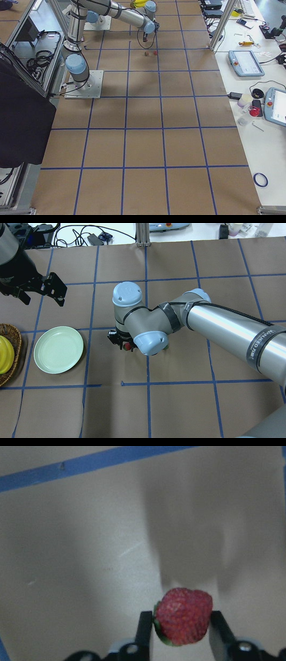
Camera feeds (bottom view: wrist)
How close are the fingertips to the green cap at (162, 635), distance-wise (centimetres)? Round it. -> 2cm.
